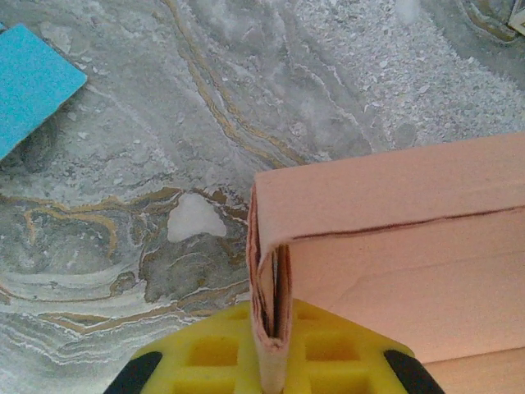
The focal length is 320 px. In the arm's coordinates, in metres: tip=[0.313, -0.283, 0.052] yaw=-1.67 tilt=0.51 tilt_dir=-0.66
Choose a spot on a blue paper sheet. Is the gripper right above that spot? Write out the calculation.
Blue paper sheet: pixel (38, 80)
Spot straight below the gripper: (246, 285)
Error right in the picture: about -0.065 m
Error up in the picture: about 0.072 m
Picture right, in the arm's axes = (cos(yaw), sin(yaw)) = (cos(-1.67), sin(-1.67)) = (-0.099, -0.995)
Picture up, in the arm's axes = (-sin(yaw), cos(yaw)) = (0.995, -0.099)
Move = error right * picture right + error up * picture up = -0.065 * (-0.099, -0.995) + 0.072 * (0.995, -0.099) = (0.078, 0.058) m
Goal = tip + move = (0.313, -0.283) + (0.078, 0.058) = (0.391, -0.225) m
Distance to move = sqrt(0.078^2 + 0.058^2) = 0.097 m
Lined up (within 0.02 m)? 0.097 >= 0.02, so no
